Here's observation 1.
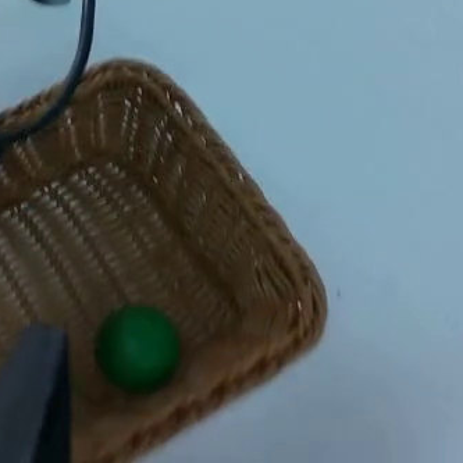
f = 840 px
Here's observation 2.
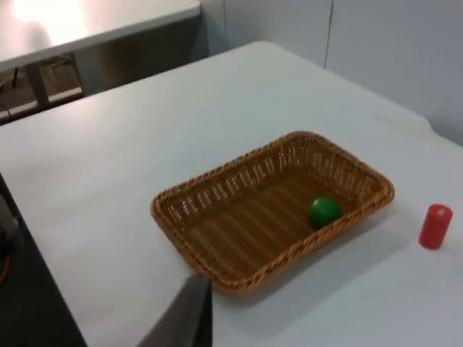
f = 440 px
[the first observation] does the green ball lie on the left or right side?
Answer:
left
